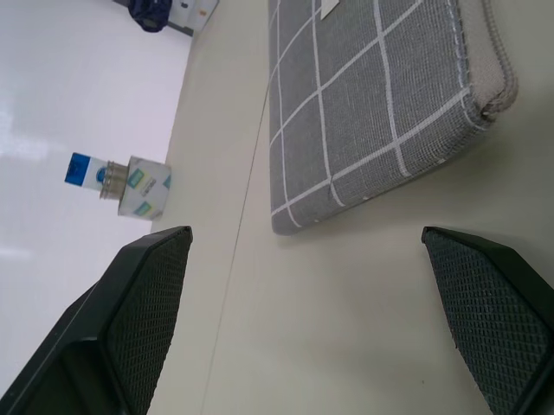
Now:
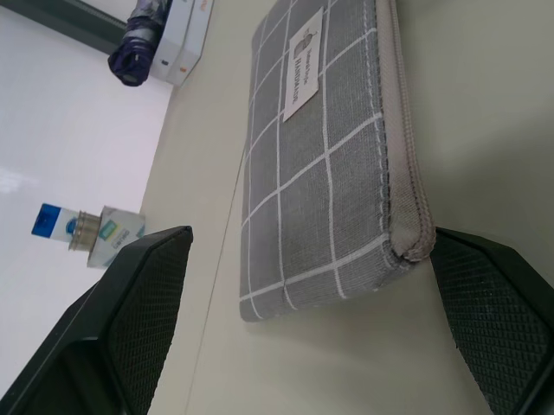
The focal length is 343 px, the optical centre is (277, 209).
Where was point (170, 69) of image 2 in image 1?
[190, 13]
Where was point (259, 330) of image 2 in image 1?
[291, 243]
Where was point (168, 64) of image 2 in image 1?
[187, 7]
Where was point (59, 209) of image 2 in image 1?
[88, 158]
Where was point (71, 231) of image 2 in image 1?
[101, 179]
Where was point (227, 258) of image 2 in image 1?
[256, 185]
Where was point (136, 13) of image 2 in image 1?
out of view
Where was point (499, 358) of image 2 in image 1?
on the gripper
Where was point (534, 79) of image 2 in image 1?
out of view
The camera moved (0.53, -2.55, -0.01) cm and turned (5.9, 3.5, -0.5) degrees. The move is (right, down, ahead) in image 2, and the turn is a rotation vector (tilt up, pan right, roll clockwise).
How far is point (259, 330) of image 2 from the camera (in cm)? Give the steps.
In image 1: (291, 243)
Lens distortion: small
With the camera's turn undone = (291, 243) rotated by (-5.9, -3.5, 0.5) degrees = (270, 279)
Shift in y = 279 - 330 = -51 px
Pixels from centre = 279 - 209 = 70 px
Depth = (focal length * move down - pixels from centre * move ahead) / shift = (343 * (-2.55) - 70 * (-0.01)) / (-51) = (-874.65 - (-0.7)) / (-51) = -873.95 / (-51) = 17.1 cm
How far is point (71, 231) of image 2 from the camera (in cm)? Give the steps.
In image 1: (101, 179)
Lens distortion: small
With the camera's turn undone = (101, 179) rotated by (-5.9, -3.5, 0.5) degrees = (75, 212)
Shift in y = 212 - 231 = -19 px
Pixels from centre = 212 - 209 = 3 px
Depth = (focal length * move down - pixels from centre * move ahead) / shift = (343 * (-2.55) - 3 * (-0.01)) / (-19) = (-874.65 - (-0.03)) / (-19) = -874.62 / (-19) = 46.0 cm
